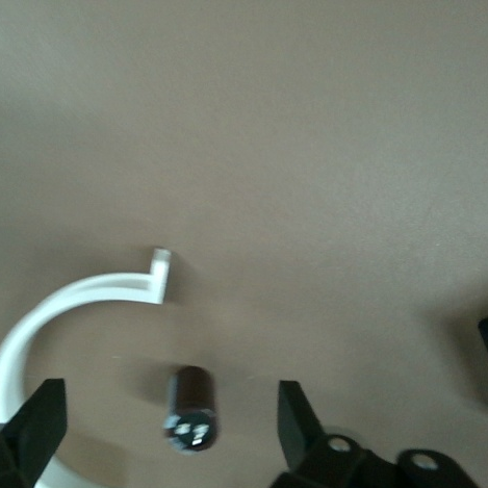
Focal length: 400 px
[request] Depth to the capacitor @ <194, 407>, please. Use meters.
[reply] It's roughly 0.215 m from the lens.
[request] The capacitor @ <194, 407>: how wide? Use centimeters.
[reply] Somewhere near 2.5 cm.
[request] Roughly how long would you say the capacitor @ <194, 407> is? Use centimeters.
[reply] 5.1 cm end to end.
